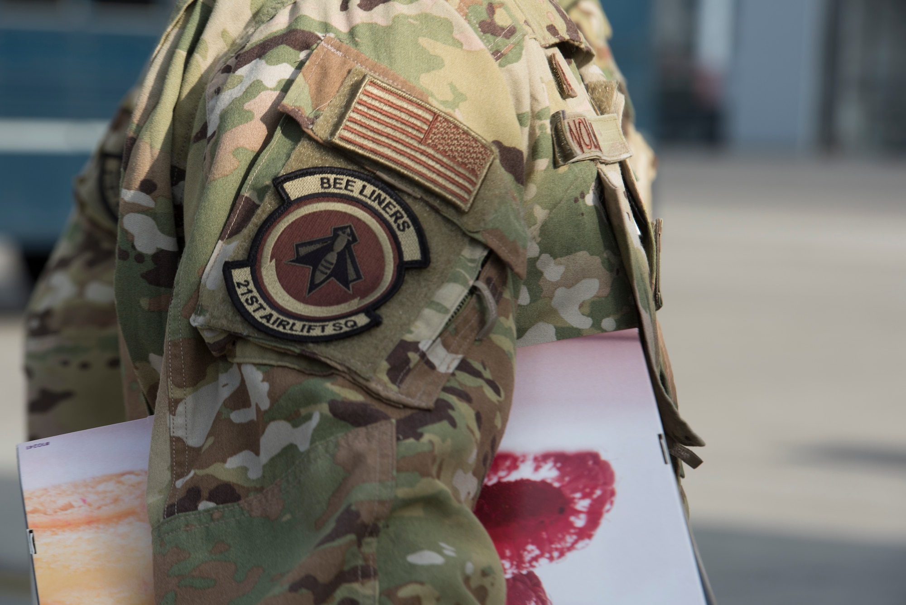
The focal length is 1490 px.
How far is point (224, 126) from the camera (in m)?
0.922
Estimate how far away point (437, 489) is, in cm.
85.4
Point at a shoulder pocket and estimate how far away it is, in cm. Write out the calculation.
Pixel: (365, 237)
Edges: (308, 362), (414, 88)
Apparent size = sqrt((414 - 308)^2 + (362 - 88)^2) = 294 px
True size: about 17.7 cm
Depth = focal length * true size / apparent size = 1490 * 17.7 / 294 = 89.7 cm
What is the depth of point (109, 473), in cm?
97.8
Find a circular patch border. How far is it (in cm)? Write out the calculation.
Pixel: (339, 324)
Edges: (246, 321), (400, 197)
Apparent size = sqrt((400 - 246)^2 + (321 - 197)^2) = 198 px
True size: about 11.7 cm
Depth = focal length * true size / apparent size = 1490 * 11.7 / 198 = 88.0 cm
